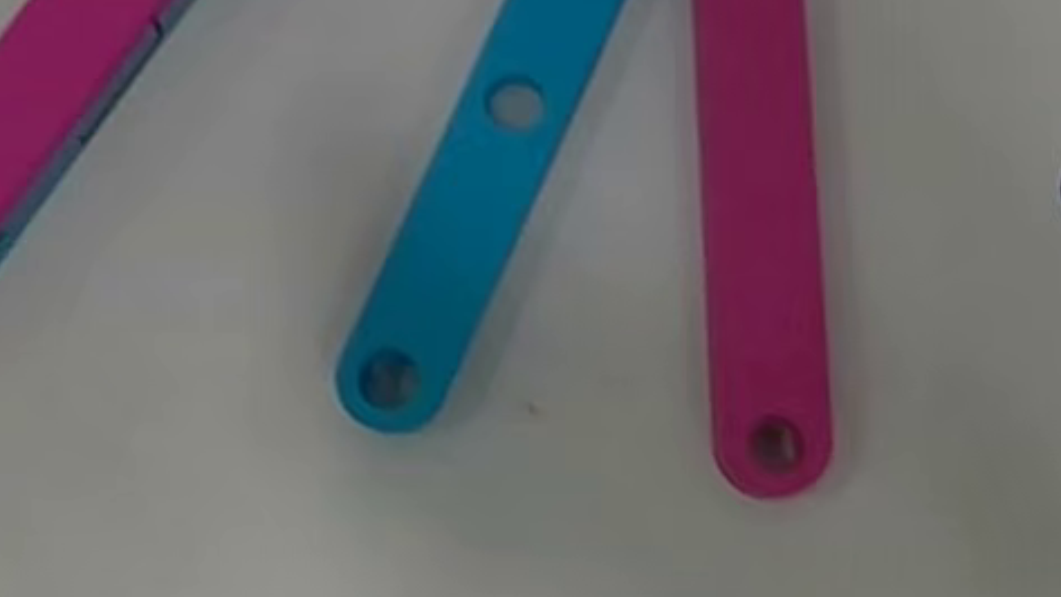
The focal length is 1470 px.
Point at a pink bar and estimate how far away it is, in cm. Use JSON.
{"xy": [770, 364], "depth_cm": 22.8}
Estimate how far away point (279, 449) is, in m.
0.242
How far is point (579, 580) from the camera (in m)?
0.232
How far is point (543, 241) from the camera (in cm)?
24.5
